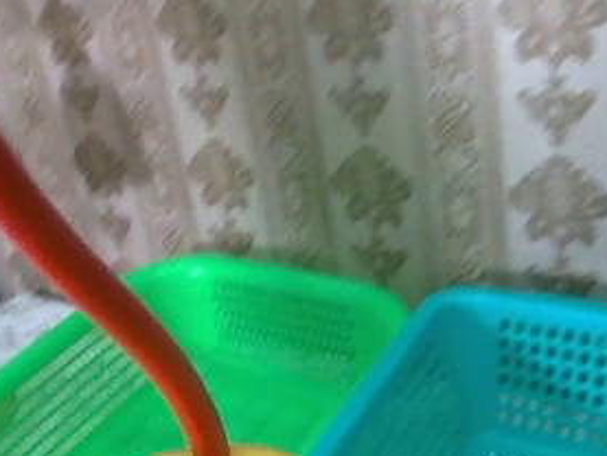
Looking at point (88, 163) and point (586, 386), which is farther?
point (88, 163)

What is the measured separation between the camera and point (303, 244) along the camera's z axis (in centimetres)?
74.0

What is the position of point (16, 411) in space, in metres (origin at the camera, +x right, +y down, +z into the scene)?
(-0.211, 0.135, 0.618)

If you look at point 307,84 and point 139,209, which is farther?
point 139,209

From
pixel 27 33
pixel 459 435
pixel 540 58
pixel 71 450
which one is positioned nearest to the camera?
pixel 540 58

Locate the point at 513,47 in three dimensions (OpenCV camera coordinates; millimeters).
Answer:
(138, -120, 577)

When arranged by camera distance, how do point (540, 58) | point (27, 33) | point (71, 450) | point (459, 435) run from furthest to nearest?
point (27, 33) > point (71, 450) > point (459, 435) > point (540, 58)

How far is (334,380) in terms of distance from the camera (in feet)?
2.302

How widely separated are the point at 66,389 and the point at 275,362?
174 millimetres

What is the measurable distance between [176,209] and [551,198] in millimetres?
338

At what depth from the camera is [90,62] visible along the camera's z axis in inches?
29.69

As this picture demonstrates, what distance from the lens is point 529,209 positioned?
0.630m

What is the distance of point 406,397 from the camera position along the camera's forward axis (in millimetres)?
564

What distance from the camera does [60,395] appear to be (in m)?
0.653

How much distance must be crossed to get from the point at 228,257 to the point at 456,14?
317 millimetres

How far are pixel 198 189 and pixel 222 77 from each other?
11.8 cm

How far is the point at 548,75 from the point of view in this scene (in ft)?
1.890

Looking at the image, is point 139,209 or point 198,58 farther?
point 139,209

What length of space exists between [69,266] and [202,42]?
651 mm

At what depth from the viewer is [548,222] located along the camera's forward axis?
0.627 metres

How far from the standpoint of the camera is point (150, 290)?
73.2 cm

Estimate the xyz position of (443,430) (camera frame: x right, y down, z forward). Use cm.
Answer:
(9.2, 13.4, 59.5)

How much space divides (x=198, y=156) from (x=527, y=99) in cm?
29.0
